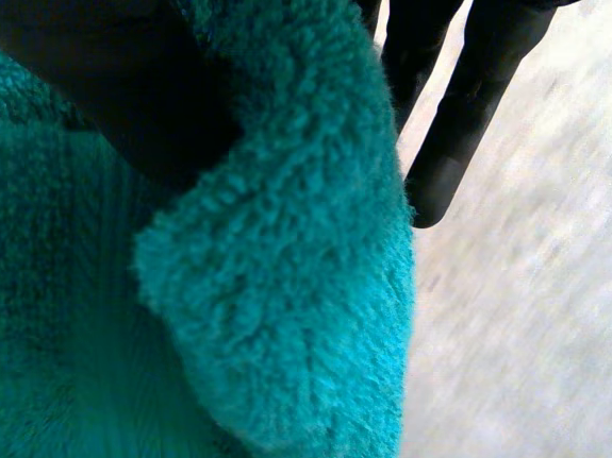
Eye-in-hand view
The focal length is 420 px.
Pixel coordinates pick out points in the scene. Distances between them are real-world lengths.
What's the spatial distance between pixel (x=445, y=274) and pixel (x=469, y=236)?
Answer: The distance is about 5.8 centimetres.
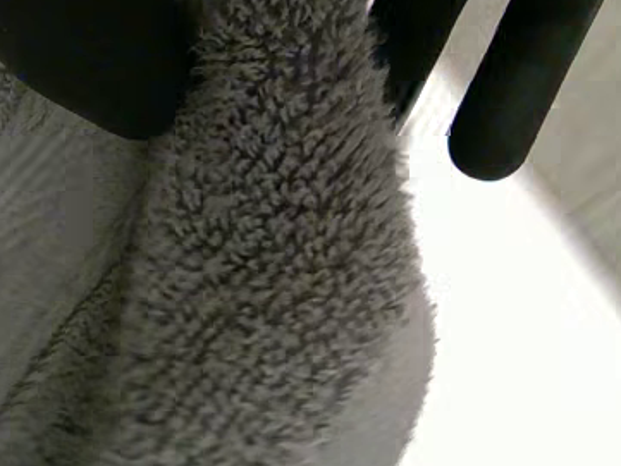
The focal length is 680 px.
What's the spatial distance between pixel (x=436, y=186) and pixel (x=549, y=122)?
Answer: The distance is about 23.7 centimetres.
